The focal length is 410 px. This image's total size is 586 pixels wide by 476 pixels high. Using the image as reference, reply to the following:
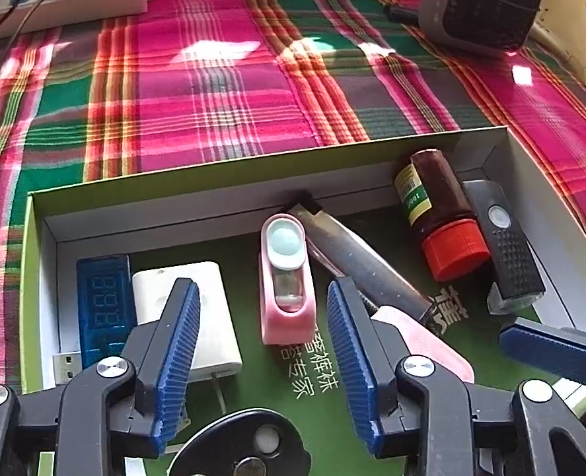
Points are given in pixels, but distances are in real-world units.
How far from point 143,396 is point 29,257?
8.1cm

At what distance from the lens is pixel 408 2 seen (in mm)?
370

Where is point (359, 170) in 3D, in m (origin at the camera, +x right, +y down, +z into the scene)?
(0.030, -0.030, 0.183)

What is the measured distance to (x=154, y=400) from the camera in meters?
0.074

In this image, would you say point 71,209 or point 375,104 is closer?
point 71,209

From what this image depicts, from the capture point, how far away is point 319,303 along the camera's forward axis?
0.547ft

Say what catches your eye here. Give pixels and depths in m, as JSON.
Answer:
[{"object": "white power strip", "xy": [24, 10], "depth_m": 0.234}, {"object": "white adapter", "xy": [213, 317], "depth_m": 0.135}, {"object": "dark folding knife", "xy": [361, 257], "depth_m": 0.168}, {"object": "blue digital meter", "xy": [105, 304], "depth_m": 0.134}, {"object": "shallow green-lined box", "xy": [44, 228], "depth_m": 0.143}, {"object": "brown red-capped bottle", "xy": [444, 214], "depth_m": 0.166}]

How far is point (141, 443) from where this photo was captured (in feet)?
0.225

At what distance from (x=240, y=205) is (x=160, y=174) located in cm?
3.9

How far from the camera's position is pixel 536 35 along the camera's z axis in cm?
39.2

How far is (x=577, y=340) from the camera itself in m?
0.117

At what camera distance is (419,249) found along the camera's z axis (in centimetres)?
18.9

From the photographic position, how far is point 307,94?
9.61 inches

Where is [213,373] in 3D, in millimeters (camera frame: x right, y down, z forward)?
(-26, 46, 129)

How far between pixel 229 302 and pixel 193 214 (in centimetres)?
4.0

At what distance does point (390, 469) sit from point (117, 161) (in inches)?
7.36

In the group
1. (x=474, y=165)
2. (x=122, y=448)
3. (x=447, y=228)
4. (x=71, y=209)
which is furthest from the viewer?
(x=474, y=165)

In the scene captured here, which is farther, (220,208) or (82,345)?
(220,208)
